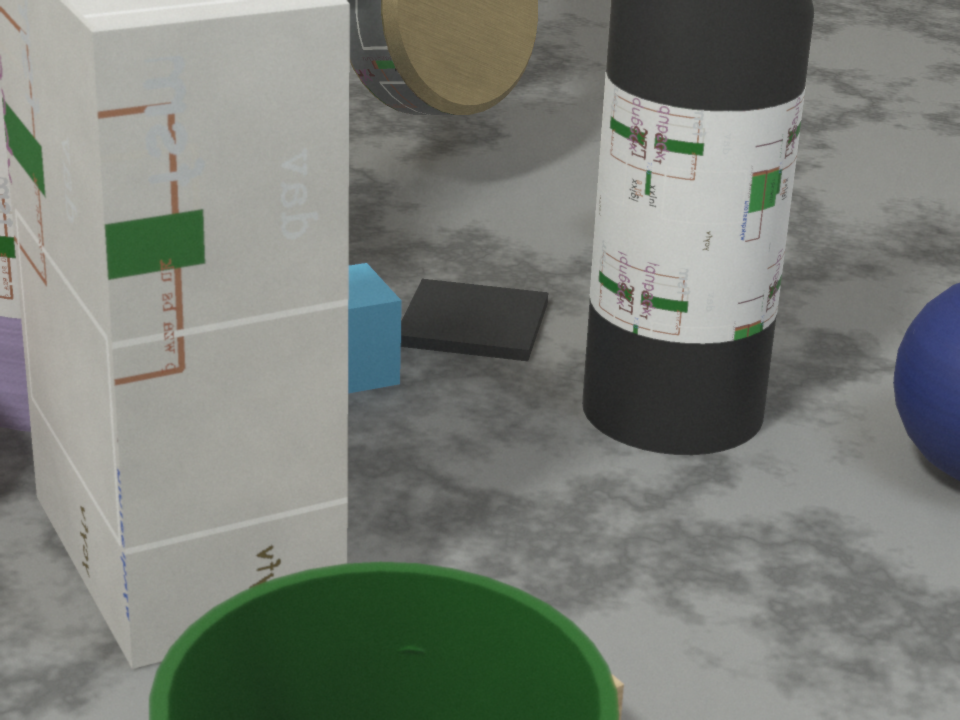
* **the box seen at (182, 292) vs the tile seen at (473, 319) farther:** the tile
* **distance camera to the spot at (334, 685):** 34.2 centimetres
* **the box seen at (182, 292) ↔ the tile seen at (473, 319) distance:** 23.0 centimetres
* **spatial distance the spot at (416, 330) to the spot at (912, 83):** 38.3 centimetres
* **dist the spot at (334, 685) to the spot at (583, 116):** 54.7 centimetres
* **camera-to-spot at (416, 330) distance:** 64.4 centimetres
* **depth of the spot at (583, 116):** 85.5 centimetres
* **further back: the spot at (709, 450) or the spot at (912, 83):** the spot at (912, 83)
